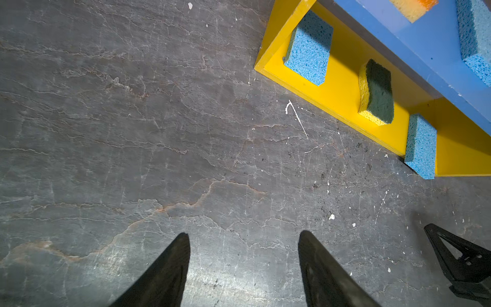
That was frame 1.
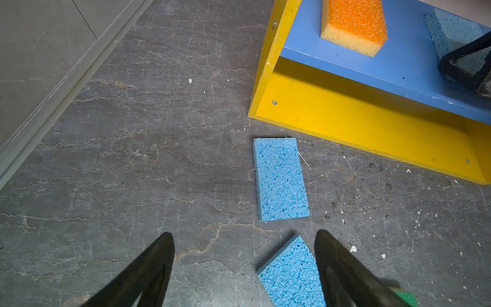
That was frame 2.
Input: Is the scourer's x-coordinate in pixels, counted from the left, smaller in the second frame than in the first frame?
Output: Yes.
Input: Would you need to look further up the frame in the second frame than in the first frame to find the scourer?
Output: No.
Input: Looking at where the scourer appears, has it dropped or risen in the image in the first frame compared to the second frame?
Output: Risen.
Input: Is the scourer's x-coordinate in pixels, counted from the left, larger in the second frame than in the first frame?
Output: No.
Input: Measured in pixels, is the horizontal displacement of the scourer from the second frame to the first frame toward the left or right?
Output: Right.
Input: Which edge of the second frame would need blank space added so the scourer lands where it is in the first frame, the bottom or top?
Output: Bottom.
